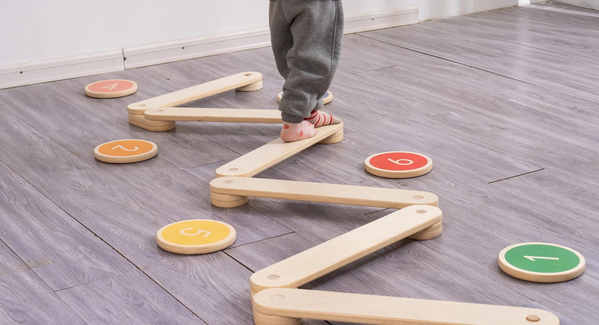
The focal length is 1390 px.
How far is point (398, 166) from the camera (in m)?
2.557
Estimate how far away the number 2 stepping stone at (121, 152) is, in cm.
265.2
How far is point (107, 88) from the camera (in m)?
3.114
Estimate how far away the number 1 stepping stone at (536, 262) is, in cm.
220.1
